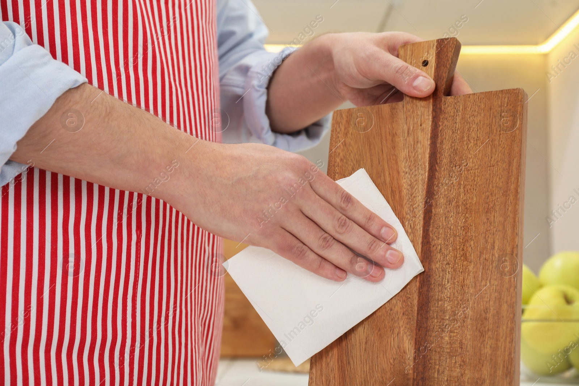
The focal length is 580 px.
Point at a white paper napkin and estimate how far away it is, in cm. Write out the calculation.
Location: (317, 296)
Edges: (263, 318), (406, 235)
Span in the image = √((406 − 263)² + (318 − 235)²) = 165 px
Physical span ≈ 11.0 cm
Distance = focal length × physical span ÷ span in the image = 580 × 11.0 ÷ 165 = 38.7 cm
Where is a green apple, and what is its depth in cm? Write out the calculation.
Location: (543, 360)
Edges: (520, 353), (569, 368)
Span in the image = √((569 − 520)² + (368 − 353)²) = 51 px
Physical span ≈ 4.4 cm
Distance = focal length × physical span ÷ span in the image = 580 × 4.4 ÷ 51 = 50.0 cm
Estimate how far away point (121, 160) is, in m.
0.33
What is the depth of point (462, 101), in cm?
38.1
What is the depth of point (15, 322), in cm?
33.6
